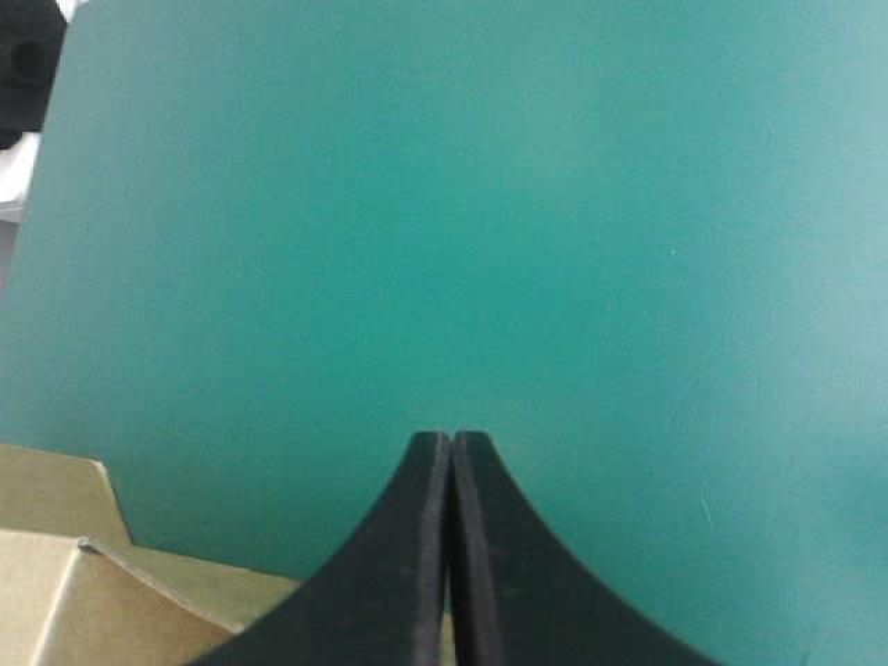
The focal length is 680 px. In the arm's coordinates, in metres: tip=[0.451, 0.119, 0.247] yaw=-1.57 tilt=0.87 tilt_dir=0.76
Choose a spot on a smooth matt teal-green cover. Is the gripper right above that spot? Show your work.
Smooth matt teal-green cover: pixel (648, 165)
Where the gripper would land: (733, 476)
Error right in the picture ≈ -0.025 m
Error up in the picture ≈ 0.127 m
Picture right, in the arm's axes = (cos(yaw), sin(yaw)) = (cos(-1.57), sin(-1.57)) = (0.001, -1.000)
Picture up, in the arm's axes = (-sin(yaw), cos(yaw)) = (1.000, 0.001)
Move = error right × picture right + error up × picture up = -0.025 × (0.001, -1.000) + 0.127 × (1.000, 0.001) = (0.127, 0.025) m
Goal = tip + move = (0.451, 0.119) + (0.127, 0.025) = (0.578, 0.144) m
Length of the move = √(0.127² + 0.025²) = 0.129 m
Lined up (within 0.02 m)? 0.129 ≥ 0.02, so no
